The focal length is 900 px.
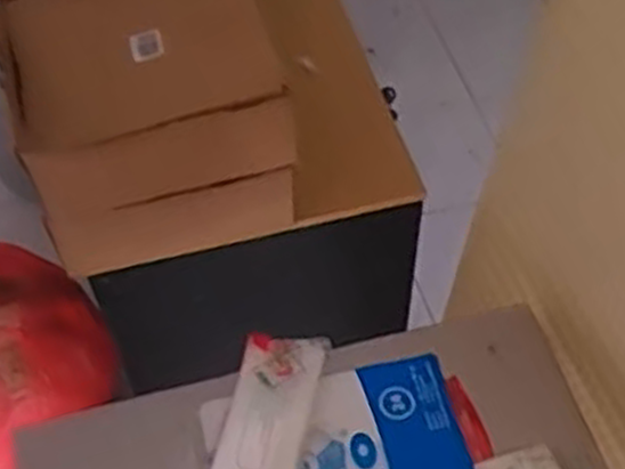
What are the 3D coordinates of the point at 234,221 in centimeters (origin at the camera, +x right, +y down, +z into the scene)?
(-8.4, -1.3, 97.5)

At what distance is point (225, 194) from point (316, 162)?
0.391 ft

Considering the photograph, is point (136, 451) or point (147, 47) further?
point (147, 47)

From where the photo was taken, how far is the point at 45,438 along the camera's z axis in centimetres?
77.4

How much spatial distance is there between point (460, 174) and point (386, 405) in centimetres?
142.6

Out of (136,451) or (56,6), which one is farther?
(56,6)

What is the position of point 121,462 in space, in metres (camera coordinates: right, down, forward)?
(-0.164, 0.196, 0.762)

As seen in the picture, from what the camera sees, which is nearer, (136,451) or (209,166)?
(136,451)

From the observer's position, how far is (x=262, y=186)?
93.8 cm

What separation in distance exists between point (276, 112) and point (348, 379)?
0.264m

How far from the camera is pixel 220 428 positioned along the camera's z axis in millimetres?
770

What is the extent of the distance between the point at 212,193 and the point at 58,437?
29.0 centimetres

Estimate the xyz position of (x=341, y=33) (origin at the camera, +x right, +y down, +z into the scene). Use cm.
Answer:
(3.6, -24.8, 114.7)

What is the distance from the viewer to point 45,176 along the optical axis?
82.8cm

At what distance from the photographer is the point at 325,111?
1023mm

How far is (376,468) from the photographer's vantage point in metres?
0.748

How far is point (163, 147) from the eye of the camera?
33.96 inches

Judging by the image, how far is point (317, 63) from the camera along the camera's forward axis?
3.823 feet

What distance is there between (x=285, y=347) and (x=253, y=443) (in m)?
0.093

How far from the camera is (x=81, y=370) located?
132.4 cm

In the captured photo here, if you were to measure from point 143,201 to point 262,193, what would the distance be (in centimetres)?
12.5
